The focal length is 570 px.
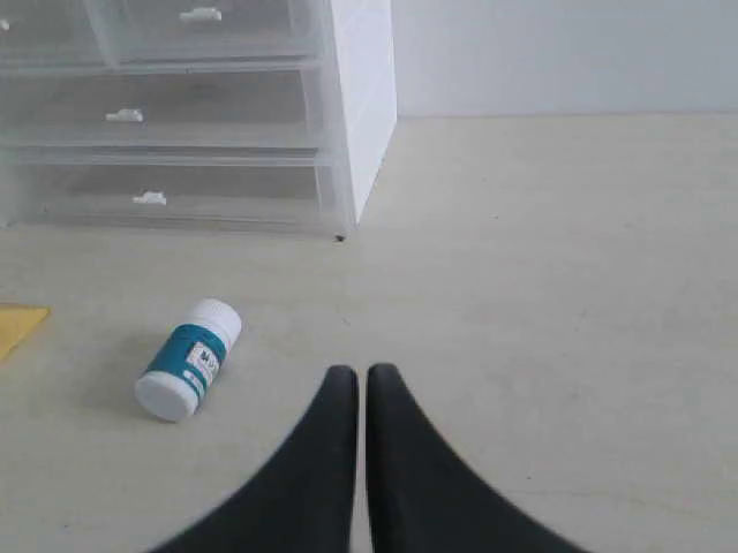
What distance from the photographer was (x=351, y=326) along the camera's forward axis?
387 millimetres

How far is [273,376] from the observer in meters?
0.359

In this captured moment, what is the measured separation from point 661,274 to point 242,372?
0.293 m

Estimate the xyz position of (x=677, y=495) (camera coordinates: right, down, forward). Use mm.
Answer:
(145, 114, 268)

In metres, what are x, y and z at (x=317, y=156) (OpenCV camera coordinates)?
(-0.040, -0.077, 0.453)

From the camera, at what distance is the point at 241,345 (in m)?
0.384

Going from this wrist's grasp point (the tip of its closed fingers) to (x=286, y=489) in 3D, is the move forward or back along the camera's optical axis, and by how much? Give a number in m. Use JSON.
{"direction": "back", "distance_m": 0.048}

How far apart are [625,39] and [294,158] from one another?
369 mm

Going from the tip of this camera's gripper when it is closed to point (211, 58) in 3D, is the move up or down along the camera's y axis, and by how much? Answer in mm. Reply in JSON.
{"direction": "up", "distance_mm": 173}

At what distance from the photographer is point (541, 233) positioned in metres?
0.455

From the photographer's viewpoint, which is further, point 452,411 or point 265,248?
point 265,248

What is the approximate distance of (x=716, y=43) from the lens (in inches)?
22.21

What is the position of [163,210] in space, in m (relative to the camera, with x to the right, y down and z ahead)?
(-0.183, -0.038, 0.513)

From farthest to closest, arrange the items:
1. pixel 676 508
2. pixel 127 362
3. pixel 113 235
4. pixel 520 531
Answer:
pixel 113 235
pixel 127 362
pixel 676 508
pixel 520 531

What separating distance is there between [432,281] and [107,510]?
246mm

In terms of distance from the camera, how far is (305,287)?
16.83 inches

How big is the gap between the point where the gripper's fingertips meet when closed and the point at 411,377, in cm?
23.1

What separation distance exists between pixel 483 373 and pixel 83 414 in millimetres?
244

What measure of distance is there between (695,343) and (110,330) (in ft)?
1.271

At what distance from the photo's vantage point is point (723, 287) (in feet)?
1.256

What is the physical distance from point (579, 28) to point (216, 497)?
1.768 ft

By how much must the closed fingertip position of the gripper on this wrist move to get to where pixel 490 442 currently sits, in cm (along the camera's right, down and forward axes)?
(6.6, 6.9, 18.1)

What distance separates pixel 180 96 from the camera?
0.445m

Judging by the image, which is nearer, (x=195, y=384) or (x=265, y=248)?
(x=195, y=384)

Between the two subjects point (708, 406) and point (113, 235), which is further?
point (113, 235)

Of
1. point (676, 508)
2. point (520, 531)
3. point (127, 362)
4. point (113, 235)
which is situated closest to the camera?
point (520, 531)

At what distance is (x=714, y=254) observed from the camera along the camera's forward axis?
1.353 feet
